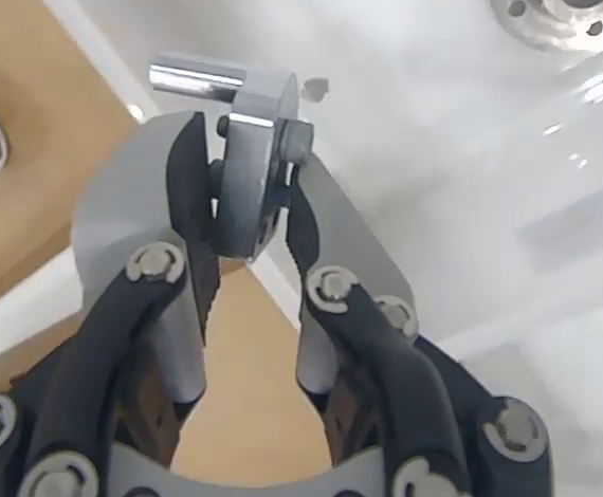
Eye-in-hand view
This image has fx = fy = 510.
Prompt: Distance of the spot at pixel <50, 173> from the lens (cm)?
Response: about 27.6cm

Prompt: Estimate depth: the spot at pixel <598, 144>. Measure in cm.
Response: about 22.6cm

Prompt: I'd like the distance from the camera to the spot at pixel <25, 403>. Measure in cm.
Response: about 7.6cm

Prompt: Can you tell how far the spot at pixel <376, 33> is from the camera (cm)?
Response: about 21.2cm

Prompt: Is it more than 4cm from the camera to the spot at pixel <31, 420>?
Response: yep

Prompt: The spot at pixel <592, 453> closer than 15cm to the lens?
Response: nope

